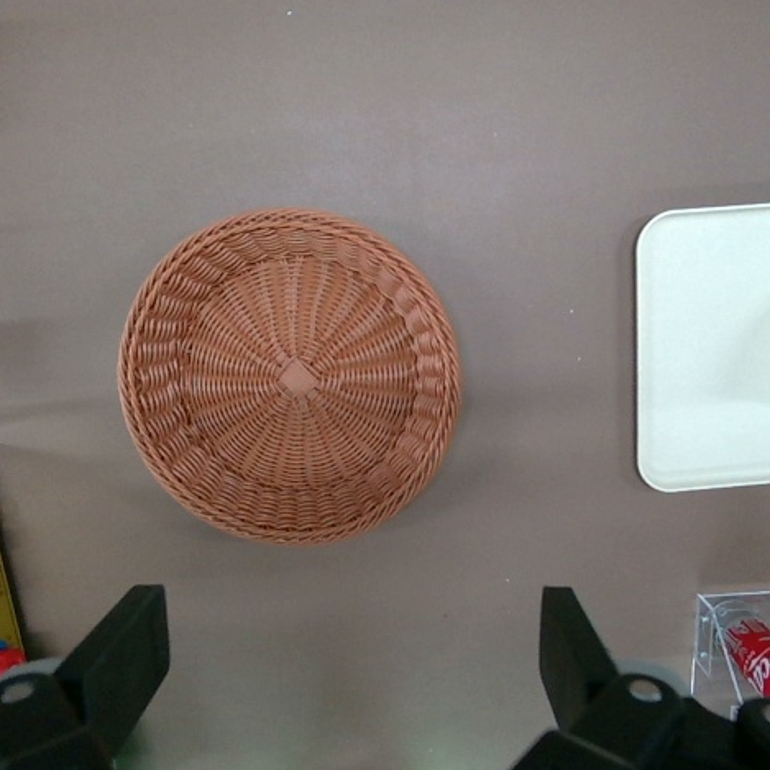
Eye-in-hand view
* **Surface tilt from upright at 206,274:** 35 deg
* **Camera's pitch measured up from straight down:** 11 deg
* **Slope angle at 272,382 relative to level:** 3 deg
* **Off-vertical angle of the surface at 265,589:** 90 deg
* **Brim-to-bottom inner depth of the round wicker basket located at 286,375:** 1.7 in
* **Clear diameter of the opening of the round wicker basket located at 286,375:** 10.8 in
